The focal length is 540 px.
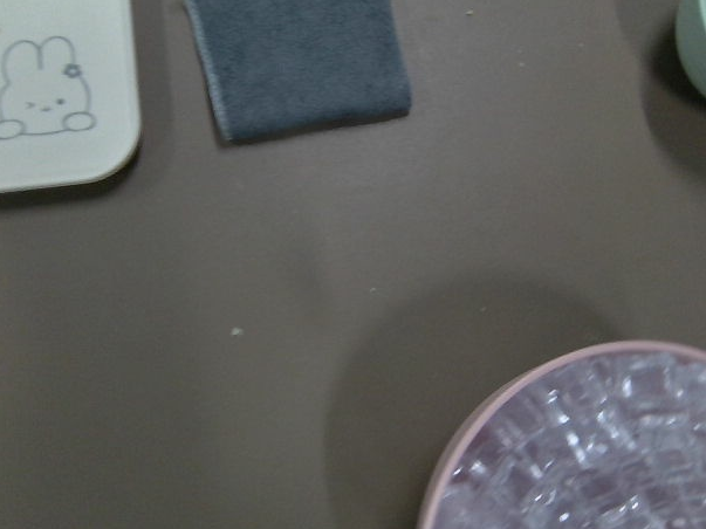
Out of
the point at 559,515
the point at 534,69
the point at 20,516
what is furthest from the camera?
the point at 534,69

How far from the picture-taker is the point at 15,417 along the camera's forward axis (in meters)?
0.303

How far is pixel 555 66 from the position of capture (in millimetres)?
363

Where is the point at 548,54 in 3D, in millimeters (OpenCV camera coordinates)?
(132, -142, 364)

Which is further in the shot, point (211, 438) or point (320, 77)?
point (320, 77)

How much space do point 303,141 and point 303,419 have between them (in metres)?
0.170

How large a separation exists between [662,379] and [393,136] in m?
0.203

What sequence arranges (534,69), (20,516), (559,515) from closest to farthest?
(559,515) → (20,516) → (534,69)

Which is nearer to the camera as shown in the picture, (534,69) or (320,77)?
(320,77)

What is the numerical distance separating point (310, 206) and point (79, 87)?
16.0 cm

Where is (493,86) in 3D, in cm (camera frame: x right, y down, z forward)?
(9.3, -11.8, 35.7)

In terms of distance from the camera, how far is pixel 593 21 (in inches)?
14.59

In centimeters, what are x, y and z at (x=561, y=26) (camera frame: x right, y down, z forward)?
(14.3, -16.3, 36.8)

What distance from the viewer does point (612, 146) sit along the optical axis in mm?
358

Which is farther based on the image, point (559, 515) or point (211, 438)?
point (211, 438)

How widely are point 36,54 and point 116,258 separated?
0.139m

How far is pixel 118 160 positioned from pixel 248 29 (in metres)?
0.114

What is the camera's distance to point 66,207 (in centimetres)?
32.2

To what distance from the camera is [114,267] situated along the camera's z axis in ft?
1.048

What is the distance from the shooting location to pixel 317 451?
314 millimetres

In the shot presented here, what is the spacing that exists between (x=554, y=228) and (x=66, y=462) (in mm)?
321

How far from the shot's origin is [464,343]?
0.331m

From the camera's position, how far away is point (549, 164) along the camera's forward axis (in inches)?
13.89
